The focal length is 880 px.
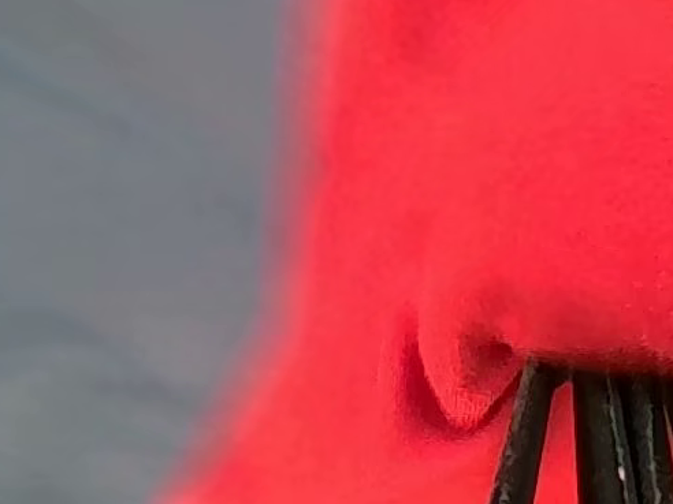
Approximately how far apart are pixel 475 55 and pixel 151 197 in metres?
0.086

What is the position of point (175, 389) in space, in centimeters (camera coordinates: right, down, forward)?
(-3.8, 3.4, 22.9)

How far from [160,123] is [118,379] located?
0.090 m

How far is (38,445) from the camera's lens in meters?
0.269

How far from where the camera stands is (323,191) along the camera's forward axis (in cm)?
15.2

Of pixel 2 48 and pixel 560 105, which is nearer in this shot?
pixel 560 105

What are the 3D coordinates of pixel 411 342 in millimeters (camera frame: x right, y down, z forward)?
(12, 15, 142)

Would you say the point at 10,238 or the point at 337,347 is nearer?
the point at 337,347

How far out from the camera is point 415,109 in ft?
0.442

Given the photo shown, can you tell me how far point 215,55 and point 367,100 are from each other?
0.036 metres

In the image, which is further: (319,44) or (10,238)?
(10,238)

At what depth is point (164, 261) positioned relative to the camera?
0.202m

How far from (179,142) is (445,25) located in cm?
6.5

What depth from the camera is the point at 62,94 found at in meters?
0.184

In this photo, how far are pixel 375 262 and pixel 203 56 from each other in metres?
0.049

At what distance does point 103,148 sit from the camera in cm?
18.6

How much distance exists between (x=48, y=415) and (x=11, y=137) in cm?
9.3

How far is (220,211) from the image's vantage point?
0.606 ft

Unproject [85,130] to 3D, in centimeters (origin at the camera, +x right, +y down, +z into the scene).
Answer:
(-4.6, -2.3, 18.6)

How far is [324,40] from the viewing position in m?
0.148

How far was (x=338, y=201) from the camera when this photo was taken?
14.9cm
